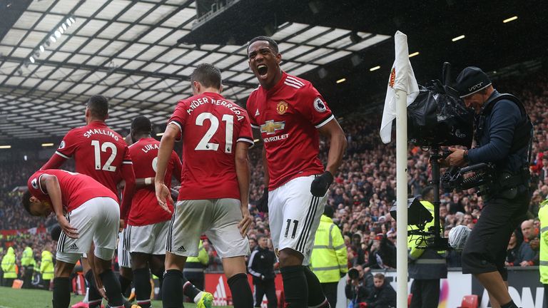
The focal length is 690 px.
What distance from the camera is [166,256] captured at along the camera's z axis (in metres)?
5.07

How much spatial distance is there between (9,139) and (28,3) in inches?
1163

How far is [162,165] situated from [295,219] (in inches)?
41.5

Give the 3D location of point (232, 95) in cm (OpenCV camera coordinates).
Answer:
(-190, -273, 3189)

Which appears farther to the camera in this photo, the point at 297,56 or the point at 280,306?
the point at 297,56

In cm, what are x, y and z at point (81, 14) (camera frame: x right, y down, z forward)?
(-602, -437, 2153)

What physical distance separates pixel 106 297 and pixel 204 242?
12.9 metres

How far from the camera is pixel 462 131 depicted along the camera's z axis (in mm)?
4934

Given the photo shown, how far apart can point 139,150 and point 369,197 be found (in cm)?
1512

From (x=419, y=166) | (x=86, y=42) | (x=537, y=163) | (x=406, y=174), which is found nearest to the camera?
(x=406, y=174)

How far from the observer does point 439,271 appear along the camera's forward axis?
26.1 ft

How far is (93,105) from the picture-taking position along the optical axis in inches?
277

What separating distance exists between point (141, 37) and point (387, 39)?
8.44m

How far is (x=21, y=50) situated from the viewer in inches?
992

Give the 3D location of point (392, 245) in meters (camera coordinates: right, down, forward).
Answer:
(1.88, 1.46, 10.97)

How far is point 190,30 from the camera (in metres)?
23.1

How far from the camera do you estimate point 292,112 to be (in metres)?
4.92

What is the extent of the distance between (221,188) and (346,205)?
1746 centimetres

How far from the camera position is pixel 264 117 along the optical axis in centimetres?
507

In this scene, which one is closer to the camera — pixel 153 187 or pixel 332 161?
pixel 332 161

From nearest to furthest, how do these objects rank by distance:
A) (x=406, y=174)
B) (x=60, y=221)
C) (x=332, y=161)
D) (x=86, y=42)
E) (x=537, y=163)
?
(x=406, y=174) → (x=332, y=161) → (x=60, y=221) → (x=537, y=163) → (x=86, y=42)

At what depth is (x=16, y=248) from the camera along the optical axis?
3653cm

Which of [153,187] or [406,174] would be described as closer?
[406,174]
